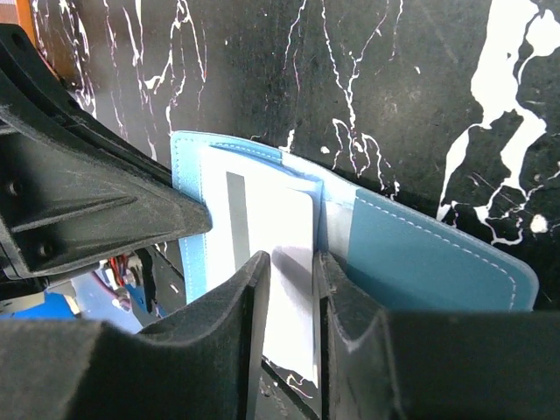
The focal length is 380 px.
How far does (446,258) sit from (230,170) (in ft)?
0.308

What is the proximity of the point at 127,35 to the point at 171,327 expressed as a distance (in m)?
0.214

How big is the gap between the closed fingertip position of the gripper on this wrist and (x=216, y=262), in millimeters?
55

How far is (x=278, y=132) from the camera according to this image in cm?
15.3

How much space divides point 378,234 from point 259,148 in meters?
0.065

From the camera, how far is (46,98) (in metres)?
0.171

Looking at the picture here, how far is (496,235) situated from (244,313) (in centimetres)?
7.3

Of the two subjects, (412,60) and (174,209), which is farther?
(174,209)

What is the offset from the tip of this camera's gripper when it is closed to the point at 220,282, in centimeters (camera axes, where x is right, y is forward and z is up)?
(-3.4, 4.5, -1.7)

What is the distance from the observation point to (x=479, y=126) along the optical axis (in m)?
0.093

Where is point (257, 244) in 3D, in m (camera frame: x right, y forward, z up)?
(-0.009, 0.165, -0.015)

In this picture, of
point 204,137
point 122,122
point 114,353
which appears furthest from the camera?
point 122,122

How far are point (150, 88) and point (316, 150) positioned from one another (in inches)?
5.39

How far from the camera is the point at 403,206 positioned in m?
0.116

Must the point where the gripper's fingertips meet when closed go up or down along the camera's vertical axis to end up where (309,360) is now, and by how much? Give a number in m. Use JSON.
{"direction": "down", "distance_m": 0.047}

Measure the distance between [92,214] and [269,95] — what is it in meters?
0.097

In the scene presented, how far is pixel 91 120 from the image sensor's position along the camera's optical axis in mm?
182

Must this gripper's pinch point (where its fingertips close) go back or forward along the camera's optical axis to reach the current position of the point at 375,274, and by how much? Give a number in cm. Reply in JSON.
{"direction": "back", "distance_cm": 2.2}

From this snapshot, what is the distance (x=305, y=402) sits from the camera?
20.4 centimetres

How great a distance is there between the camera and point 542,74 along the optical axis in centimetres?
8.0

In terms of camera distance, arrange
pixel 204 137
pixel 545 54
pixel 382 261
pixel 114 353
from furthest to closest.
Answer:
pixel 204 137, pixel 382 261, pixel 545 54, pixel 114 353

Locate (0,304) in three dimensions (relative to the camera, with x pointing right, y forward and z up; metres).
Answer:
(-0.222, 0.316, -0.076)

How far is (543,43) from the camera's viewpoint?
0.256 feet

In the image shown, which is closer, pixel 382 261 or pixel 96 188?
pixel 382 261

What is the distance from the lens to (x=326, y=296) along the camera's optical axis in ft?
0.344

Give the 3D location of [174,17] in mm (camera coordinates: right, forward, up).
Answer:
(-51, 188, 93)

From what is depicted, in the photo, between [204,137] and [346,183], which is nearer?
[346,183]
